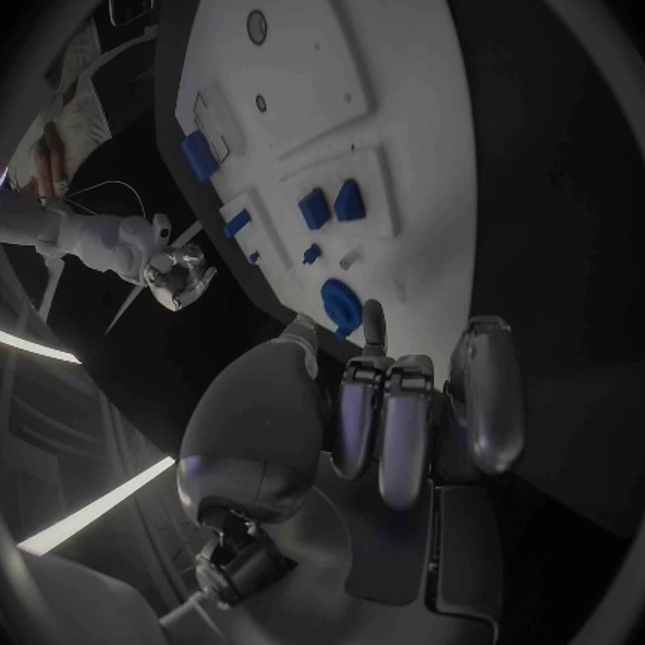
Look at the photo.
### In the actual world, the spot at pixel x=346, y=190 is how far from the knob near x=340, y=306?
~0.121 meters.

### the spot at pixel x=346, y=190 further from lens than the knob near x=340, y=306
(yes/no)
No.

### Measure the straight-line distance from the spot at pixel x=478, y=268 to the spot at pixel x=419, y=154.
~0.070 meters.

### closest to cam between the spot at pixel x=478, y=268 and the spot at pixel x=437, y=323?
The spot at pixel x=478, y=268.

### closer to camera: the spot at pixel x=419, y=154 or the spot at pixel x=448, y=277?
The spot at pixel x=419, y=154.

